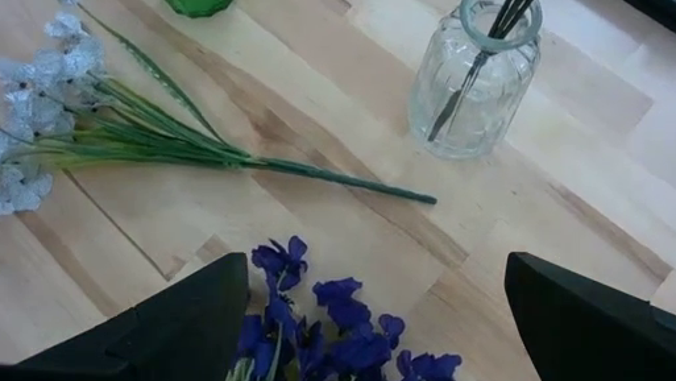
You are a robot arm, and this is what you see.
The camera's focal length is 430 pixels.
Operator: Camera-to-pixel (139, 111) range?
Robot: 30.3 cm.
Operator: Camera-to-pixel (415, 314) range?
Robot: 26.2 cm.
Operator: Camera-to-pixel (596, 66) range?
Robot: 29.2 cm.
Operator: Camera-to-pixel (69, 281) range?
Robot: 28.7 cm.
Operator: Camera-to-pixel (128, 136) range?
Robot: 29.4 cm.
